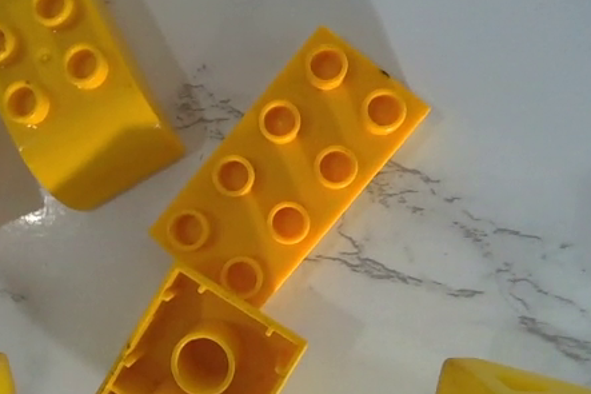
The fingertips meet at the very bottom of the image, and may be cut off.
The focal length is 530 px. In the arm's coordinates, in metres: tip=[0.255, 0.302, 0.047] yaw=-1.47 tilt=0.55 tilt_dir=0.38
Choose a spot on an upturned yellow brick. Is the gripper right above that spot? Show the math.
Upturned yellow brick: pixel (176, 393)
Going straight down, the gripper lands at: (237, 366)
Offset right in the picture ≈ -0.013 m
Offset up in the picture ≈ -0.007 m
Picture right, in the arm's axes = (cos(yaw), sin(yaw)) = (cos(-1.47), sin(-1.47)) = (0.101, -0.995)
Picture up, in the arm's axes = (-sin(yaw), cos(yaw)) = (0.995, 0.101)
Move = offset right × picture right + offset up × picture up = -0.013 × (0.101, -0.995) + (-0.007) × (0.995, 0.101) = (-0.008, 0.012) m
New position = tip + move = (0.255, 0.302) + (-0.008, 0.012) = (0.247, 0.314) m
Length of the move = √((-0.008)² + 0.012²) = 0.014 m
Lined up (within 0.02 m)? 0.014 < 0.02, so yes
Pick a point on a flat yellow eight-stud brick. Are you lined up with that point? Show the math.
Flat yellow eight-stud brick: pixel (290, 179)
Going straight down, the gripper lands at: (237, 366)
Offset right in the picture ≈ 0.011 m
Offset up in the picture ≈ 0.039 m
Picture right, in the arm's axes = (cos(yaw), sin(yaw)) = (cos(-1.47), sin(-1.47)) = (0.101, -0.995)
Picture up, in the arm's axes = (-sin(yaw), cos(yaw)) = (0.995, 0.101)
Move = offset right × picture right + offset up × picture up = 0.011 × (0.101, -0.995) + 0.039 × (0.995, 0.101) = (0.040, -0.007) m
New position = tip + move = (0.255, 0.302) + (0.040, -0.007) = (0.295, 0.295) m
Length of the move = √(0.040² + (-0.007)²) = 0.041 m
Lined up (within 0.02 m)? 0.041 ≥ 0.02, so no
